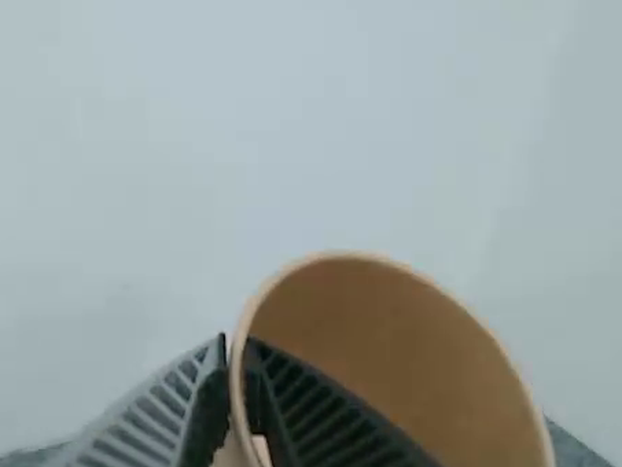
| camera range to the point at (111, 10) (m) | 0.360 |
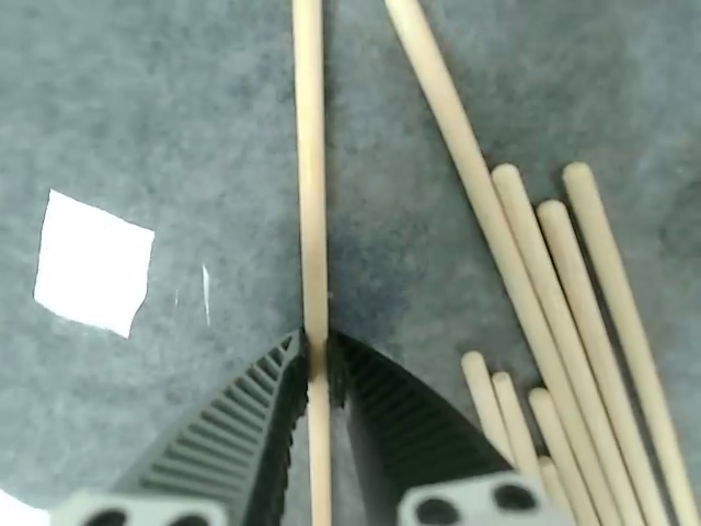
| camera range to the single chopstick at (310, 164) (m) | 0.101 |
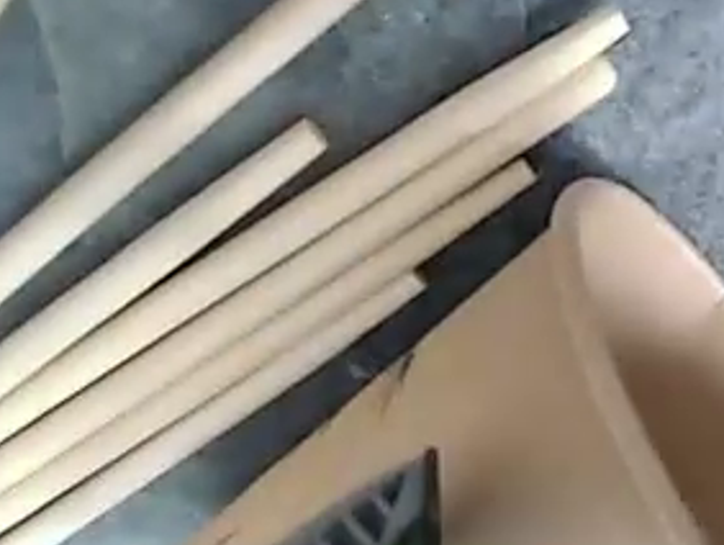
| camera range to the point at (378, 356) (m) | 0.171 |
